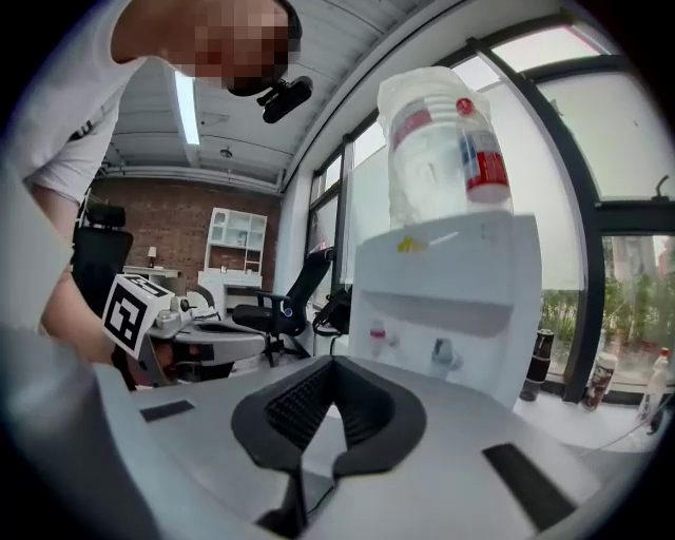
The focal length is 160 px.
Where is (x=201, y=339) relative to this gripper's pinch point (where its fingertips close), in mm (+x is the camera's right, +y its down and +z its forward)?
(-139, 15, 25)

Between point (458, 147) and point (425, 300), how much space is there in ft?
0.787

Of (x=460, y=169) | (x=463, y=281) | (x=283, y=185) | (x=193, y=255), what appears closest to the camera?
(x=463, y=281)

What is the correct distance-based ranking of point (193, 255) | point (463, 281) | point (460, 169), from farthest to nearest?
point (193, 255)
point (460, 169)
point (463, 281)

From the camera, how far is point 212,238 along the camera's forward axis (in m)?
2.370

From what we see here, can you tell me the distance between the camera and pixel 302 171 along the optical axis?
91.55 inches

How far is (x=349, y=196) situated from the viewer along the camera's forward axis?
1602mm

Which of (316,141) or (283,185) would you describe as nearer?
(316,141)

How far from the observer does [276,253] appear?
3028 millimetres

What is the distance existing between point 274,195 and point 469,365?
378.2cm

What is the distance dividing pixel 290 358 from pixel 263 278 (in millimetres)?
2050

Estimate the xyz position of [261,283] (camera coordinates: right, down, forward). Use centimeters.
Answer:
(-130.0, 13.3, 250.2)

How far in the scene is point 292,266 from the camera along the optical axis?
7.536 ft

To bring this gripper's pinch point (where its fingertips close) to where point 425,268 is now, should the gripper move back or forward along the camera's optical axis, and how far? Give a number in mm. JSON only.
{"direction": "forward", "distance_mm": 85}

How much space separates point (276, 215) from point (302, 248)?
1362mm

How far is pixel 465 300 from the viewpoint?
0.491ft

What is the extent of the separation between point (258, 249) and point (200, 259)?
1.145m

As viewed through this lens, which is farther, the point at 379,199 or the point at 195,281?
the point at 195,281

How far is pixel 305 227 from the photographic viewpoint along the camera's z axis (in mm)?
2379

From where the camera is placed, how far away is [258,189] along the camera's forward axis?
2803mm

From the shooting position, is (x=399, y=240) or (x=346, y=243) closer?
(x=399, y=240)

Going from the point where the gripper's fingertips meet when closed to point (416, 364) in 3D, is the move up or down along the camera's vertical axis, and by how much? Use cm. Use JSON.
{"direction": "down", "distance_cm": 8.6}

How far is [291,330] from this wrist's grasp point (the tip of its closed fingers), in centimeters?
119.2

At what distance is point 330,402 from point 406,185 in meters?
0.355

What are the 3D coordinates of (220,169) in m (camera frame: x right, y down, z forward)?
(-2.292, -2.066, 2.335)

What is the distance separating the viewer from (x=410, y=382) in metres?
0.068

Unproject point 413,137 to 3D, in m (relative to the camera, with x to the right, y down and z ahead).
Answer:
(0.151, -0.277, 0.243)
